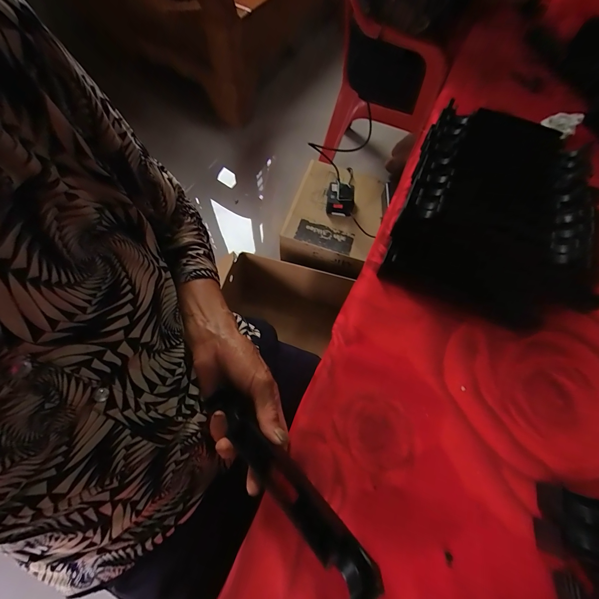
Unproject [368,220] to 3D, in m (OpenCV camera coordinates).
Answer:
(0.208, -0.237, 0.873)

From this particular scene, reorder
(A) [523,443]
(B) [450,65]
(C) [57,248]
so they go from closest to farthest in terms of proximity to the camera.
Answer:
(C) [57,248]
(A) [523,443]
(B) [450,65]

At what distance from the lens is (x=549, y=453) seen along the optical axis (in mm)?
306

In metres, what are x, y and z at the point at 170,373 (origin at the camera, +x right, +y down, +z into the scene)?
(-0.126, 0.073, 0.283)

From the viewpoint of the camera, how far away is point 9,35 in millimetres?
149

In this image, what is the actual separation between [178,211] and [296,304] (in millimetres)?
562

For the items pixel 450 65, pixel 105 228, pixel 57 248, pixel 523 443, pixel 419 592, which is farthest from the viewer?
pixel 450 65

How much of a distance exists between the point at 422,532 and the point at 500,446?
0.12 metres

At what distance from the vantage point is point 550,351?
35.9 centimetres

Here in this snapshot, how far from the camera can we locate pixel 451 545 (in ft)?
0.86

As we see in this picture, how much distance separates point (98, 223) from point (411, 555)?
38.0 cm

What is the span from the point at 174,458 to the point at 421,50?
0.93 metres

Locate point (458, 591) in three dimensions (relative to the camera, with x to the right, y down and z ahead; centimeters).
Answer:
(13.7, 25.2, 24.9)

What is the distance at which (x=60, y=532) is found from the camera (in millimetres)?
245

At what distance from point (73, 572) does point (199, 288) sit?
12.12 inches

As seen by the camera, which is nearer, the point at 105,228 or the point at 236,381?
the point at 105,228

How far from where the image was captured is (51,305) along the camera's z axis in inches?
7.51

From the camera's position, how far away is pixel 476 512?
0.28 m

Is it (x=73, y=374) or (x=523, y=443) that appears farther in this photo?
(x=523, y=443)

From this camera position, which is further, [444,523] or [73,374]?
[444,523]

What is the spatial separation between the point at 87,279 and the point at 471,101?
95.7 centimetres

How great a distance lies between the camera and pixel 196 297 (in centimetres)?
31.6

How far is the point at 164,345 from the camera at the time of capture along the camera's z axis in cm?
29.0
